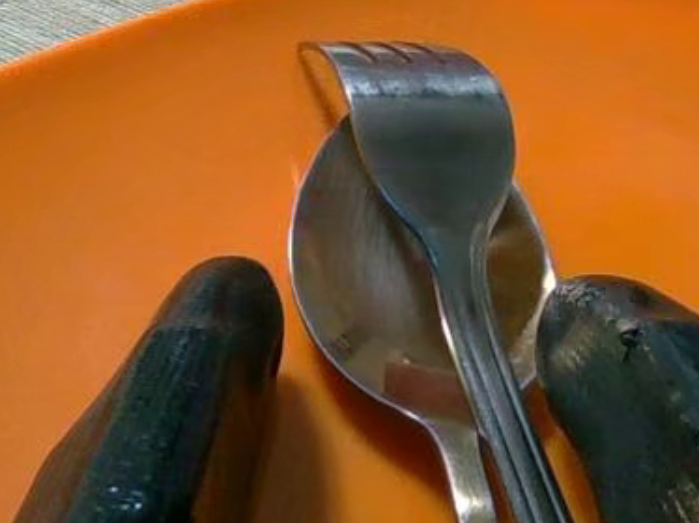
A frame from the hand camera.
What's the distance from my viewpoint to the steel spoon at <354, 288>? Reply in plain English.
From the viewpoint of this photo, the steel spoon at <354, 288> is 11.1 centimetres away.

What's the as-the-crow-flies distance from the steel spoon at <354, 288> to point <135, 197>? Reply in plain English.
As the crow flies, the steel spoon at <354, 288> to point <135, 197> is 3.8 centimetres.

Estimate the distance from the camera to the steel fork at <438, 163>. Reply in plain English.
The camera is separated from the steel fork at <438, 163> by 11.4 centimetres.

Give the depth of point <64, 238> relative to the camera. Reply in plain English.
From where the picture was taken, point <64, 238> is about 11.2 centimetres away.

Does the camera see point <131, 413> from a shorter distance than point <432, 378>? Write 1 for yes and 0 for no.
1

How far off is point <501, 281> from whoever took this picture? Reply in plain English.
The z-distance from the camera to point <501, 281> is 11.6 centimetres.

